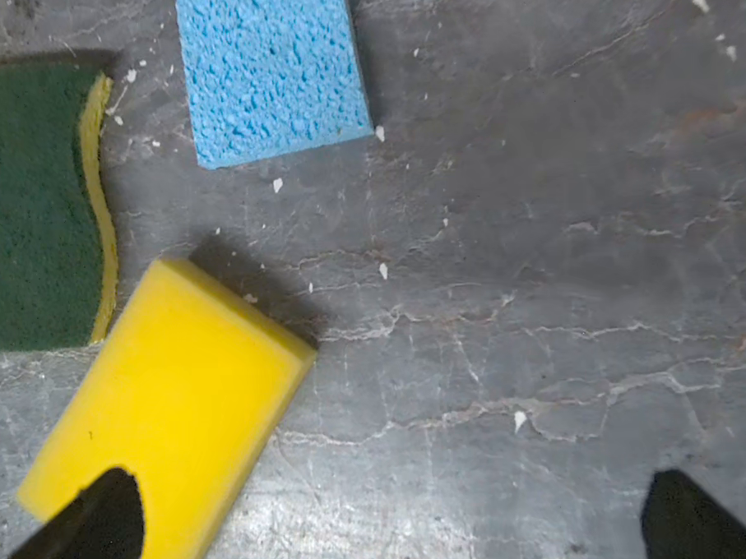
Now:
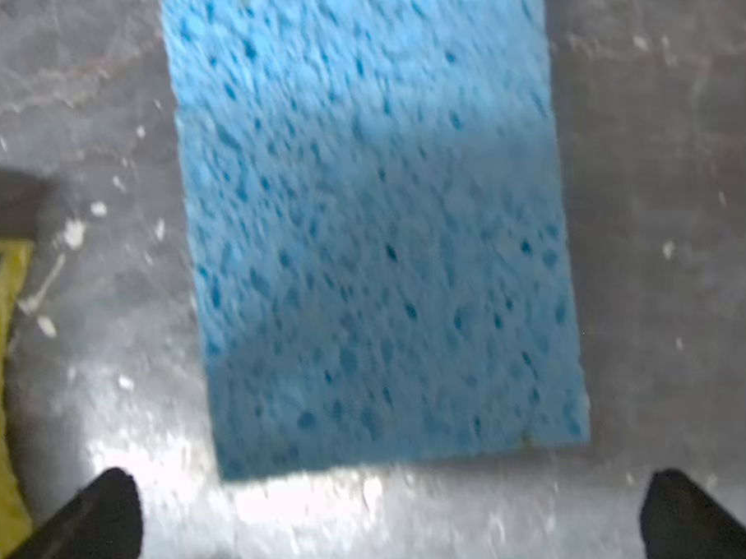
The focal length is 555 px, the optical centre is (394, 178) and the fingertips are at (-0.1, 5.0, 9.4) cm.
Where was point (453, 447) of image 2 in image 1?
[305, 136]
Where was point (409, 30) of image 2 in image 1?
out of view
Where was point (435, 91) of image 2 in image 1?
out of view
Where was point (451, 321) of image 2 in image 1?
[300, 79]
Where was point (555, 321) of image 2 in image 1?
[347, 74]
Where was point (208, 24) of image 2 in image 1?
out of view
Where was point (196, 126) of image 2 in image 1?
[184, 6]
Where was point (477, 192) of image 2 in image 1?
[308, 21]
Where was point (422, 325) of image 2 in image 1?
[287, 82]
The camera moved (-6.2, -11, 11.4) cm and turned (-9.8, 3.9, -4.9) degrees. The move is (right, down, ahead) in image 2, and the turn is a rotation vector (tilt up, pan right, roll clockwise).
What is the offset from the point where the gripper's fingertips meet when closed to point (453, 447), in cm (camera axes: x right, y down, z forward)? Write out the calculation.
Same point in image 1: (305, 136)
Lens distortion: small
Without the rotation = (305, 136) rotated by (9.8, -3.9, 4.9) degrees = (271, 28)
Shift in y = 28 − 447 = -419 px
Pixels from centre = 28 − 178 = -150 px
Depth = (focal length × move down − pixels from centre × move ahead) / shift = (555 × (-11) − (-150) × 11.4) / (-419) = (-6105 − (-1710)) / (-419) = -4395 / (-419) = 10.5 cm
Right of the camera ≈ 1.1 cm
Down from the camera ≈ 4.8 cm
From the fingertips = (right, down, depth) − fingertips = (1.1, 4.8, 10.5) − (-0.1, 5.0, 9.4) = (1.2, -0.2, 1.1) cm
Between the fingers? maybe
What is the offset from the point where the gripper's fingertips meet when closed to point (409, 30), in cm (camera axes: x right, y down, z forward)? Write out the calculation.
Same point in image 1: out of view, so can't triangulate
Estimated depth ≈ 10.9 cm
Right of the camera ≈ 0.3 cm
Down from the camera ≈ -2.7 cm
From the fingertips = (right, down, depth) − fingertips = (0.3, -2.7, 10.9) − (-0.1, 5.0, 9.4) = (0.4, -7.7, 1.5) cm
Between the fingers? no
